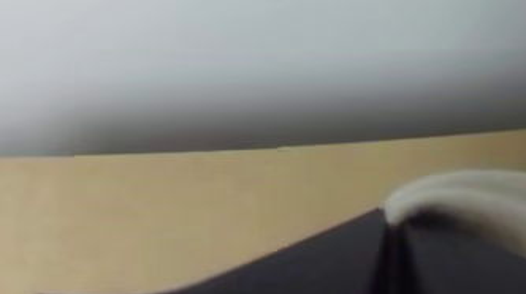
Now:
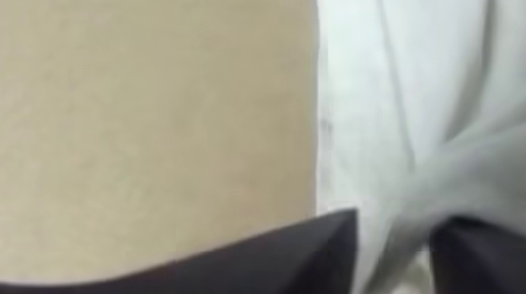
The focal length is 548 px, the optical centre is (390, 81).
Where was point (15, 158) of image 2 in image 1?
out of view
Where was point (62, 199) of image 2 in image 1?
out of view
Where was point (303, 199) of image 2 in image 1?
out of view
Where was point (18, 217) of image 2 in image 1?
out of view
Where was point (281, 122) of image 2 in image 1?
out of view
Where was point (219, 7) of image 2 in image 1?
out of view
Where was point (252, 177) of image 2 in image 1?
out of view
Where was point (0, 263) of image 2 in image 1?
out of view
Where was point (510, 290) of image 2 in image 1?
on the gripper
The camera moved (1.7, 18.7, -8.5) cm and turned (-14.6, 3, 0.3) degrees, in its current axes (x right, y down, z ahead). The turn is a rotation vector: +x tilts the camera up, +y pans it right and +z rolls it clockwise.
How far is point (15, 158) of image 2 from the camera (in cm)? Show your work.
In image 1: out of view, so can't triangulate
Depth ≈ 15.5 cm
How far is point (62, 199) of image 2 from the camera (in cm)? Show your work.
In image 1: out of view, so can't triangulate
Depth ≈ 14.7 cm
